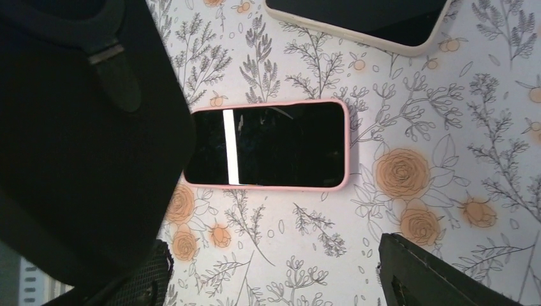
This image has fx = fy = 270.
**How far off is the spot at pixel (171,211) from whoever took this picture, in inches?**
10.6 inches

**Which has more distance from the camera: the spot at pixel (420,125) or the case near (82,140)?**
the spot at pixel (420,125)

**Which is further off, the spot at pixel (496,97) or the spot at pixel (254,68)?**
the spot at pixel (254,68)

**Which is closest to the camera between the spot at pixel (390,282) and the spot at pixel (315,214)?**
the spot at pixel (390,282)

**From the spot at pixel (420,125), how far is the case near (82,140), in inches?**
8.6 inches

